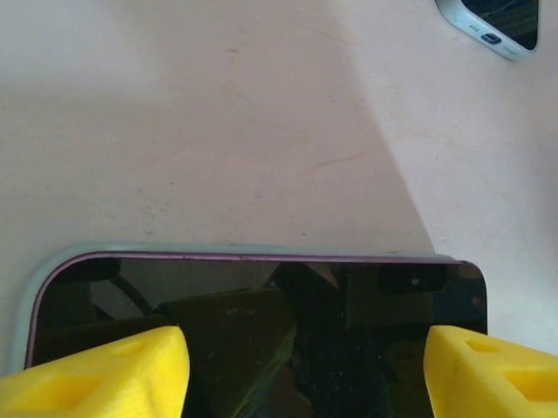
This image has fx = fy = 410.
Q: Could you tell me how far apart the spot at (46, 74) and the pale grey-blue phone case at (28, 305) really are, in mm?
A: 54 mm
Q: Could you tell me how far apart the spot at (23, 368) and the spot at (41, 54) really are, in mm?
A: 72 mm
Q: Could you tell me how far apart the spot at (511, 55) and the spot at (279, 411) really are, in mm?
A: 200 mm
